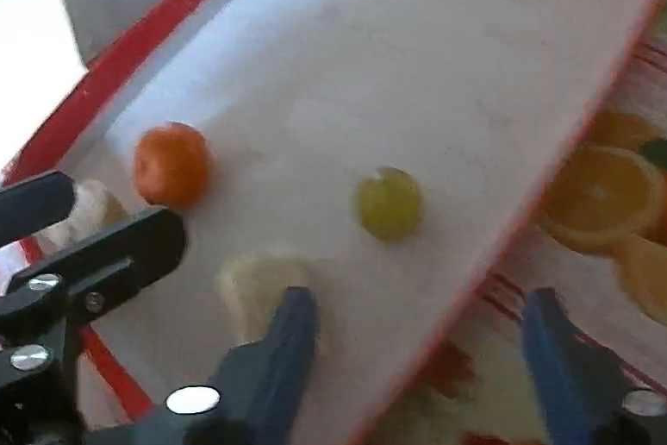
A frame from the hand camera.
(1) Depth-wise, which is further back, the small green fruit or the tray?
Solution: The tray.
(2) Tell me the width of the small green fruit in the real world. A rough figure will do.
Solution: Approx. 23 millimeters.
